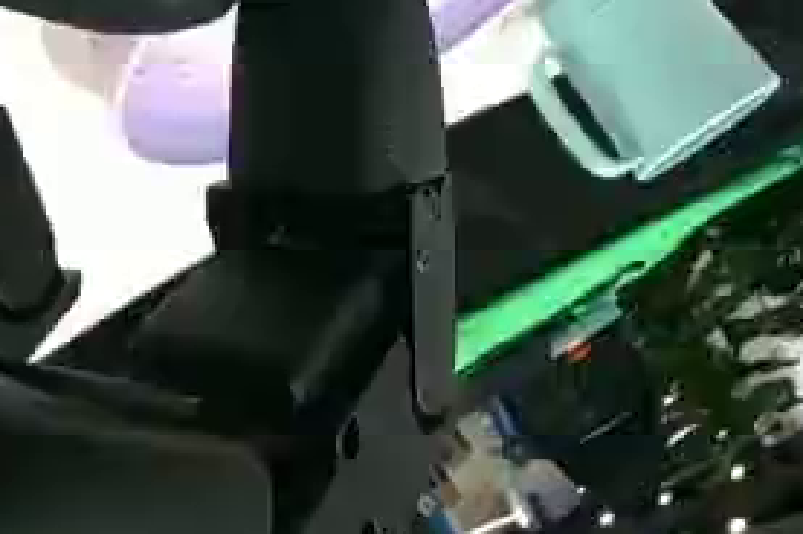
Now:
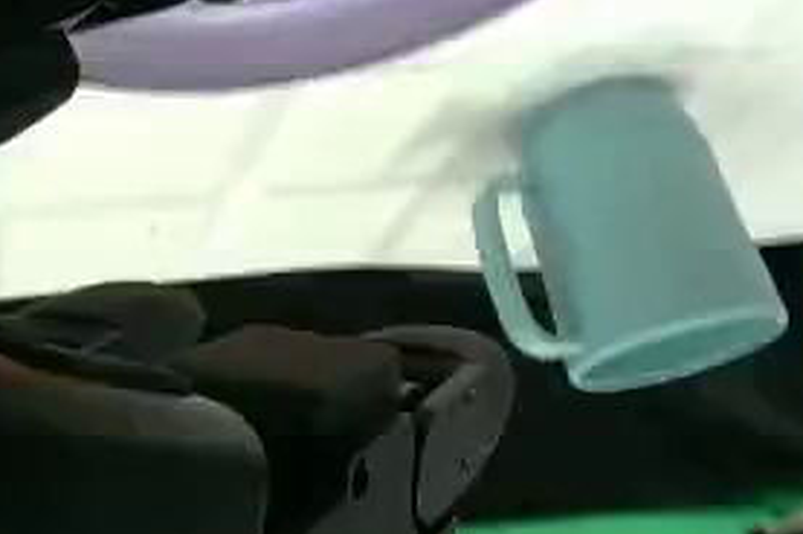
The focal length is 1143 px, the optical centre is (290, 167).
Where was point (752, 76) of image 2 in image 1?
out of view
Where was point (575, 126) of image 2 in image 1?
out of view
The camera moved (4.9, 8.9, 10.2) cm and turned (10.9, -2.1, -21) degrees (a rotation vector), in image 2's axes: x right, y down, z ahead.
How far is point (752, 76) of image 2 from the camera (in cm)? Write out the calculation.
Same point in image 1: out of view, so can't triangulate
Depth ≈ 43.4 cm
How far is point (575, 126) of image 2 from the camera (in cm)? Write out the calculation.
Same point in image 1: out of view, so can't triangulate
Depth ≈ 41.0 cm
